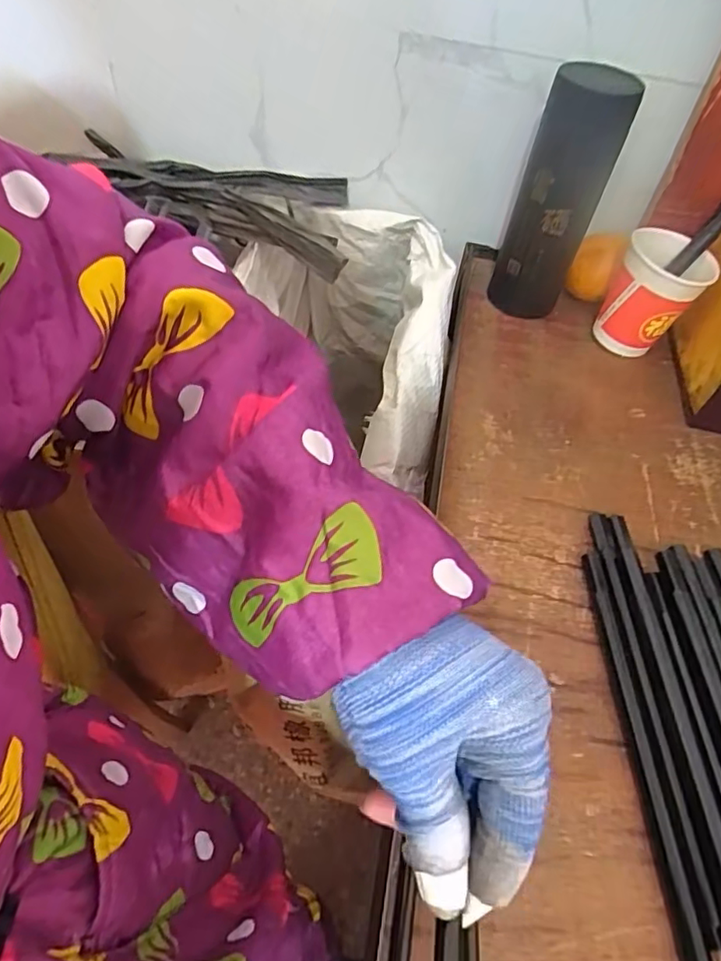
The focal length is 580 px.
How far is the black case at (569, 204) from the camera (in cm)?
49.1
